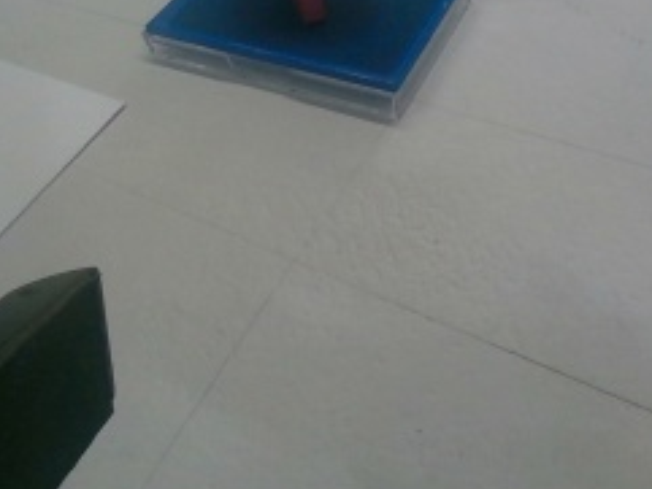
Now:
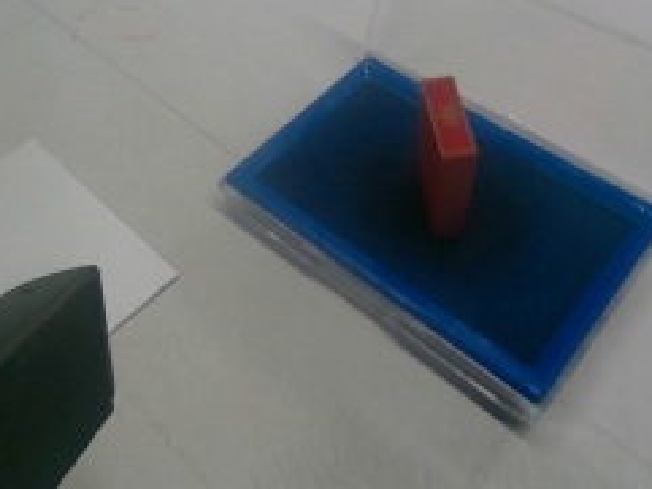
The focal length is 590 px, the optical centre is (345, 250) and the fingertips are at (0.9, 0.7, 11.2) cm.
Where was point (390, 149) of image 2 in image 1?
out of view
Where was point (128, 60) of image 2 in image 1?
out of view
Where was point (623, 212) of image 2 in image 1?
out of view
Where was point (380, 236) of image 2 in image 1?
[268, 33]
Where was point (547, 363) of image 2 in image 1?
[398, 68]
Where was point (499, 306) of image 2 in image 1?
[359, 48]
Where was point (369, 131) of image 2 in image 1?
out of view
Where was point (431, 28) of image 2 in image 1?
out of view
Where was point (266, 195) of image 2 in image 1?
[181, 33]
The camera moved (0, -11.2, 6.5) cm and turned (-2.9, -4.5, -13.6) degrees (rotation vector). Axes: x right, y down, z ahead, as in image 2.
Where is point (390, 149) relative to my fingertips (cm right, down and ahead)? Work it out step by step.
In image 1: out of view, so can't triangulate
Estimated depth ~ 22.2 cm
Right of the camera = (x - centre x) * depth / focal length = (390 - 345) * 22.2 / 590 = 1.7 cm
Down from the camera = (y - centre y) * depth / focal length = (149 - 250) * 22.2 / 590 = -3.8 cm
From the fingertips = (right, down, depth) - fingertips = (1.7, -3.8, 22.2) - (0.9, 0.7, 11.2) = (0.8, -4.5, 11.0) cm
Between the fingers? no
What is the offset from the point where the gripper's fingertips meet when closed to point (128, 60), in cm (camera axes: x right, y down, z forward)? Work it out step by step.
In image 1: out of view, so can't triangulate
Estimated depth ~ 28.2 cm
Right of the camera = (x - centre x) * depth / focal length = (128 - 345) * 28.2 / 590 = -10.4 cm
Down from the camera = (y - centre y) * depth / focal length = (60 - 250) * 28.2 / 590 = -9.1 cm
From the fingertips = (right, down, depth) - fingertips = (-10.4, -9.1, 28.2) - (0.9, 0.7, 11.2) = (-11.3, -9.8, 17.0) cm
Between the fingers? no
